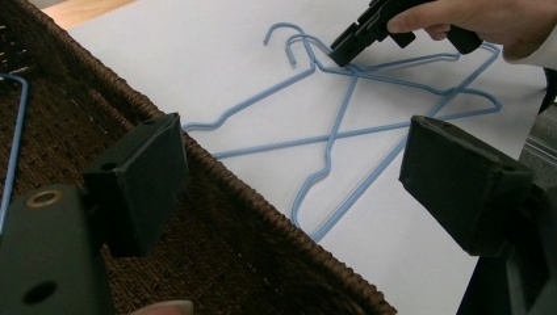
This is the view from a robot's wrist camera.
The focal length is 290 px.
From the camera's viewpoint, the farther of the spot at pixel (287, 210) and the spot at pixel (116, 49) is the spot at pixel (116, 49).
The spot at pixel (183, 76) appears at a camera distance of 320 millimetres.
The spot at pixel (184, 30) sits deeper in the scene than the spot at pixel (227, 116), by 73 millimetres.
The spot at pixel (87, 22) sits 360 millimetres from the camera.
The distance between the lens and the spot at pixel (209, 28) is 374 millimetres.
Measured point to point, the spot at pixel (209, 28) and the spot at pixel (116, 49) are 116 millimetres apart.
